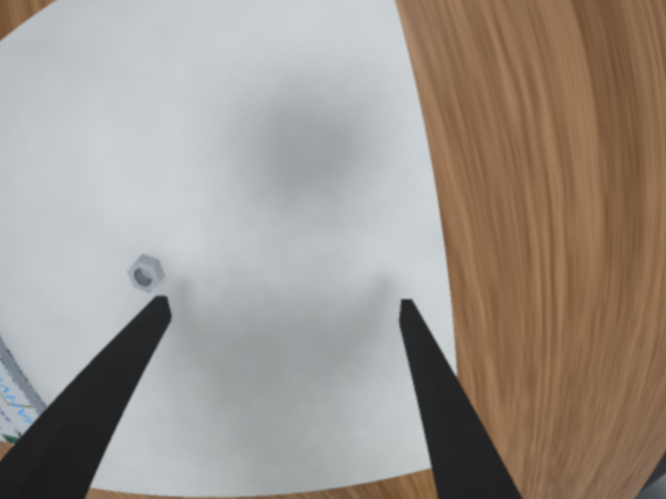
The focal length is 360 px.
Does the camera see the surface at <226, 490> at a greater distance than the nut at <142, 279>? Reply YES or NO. YES
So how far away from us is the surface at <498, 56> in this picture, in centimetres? 11 cm
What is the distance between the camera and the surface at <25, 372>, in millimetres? 162 mm
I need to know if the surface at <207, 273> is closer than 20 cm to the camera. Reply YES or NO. YES
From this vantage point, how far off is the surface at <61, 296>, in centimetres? 14 cm
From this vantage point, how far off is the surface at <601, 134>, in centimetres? 12 cm
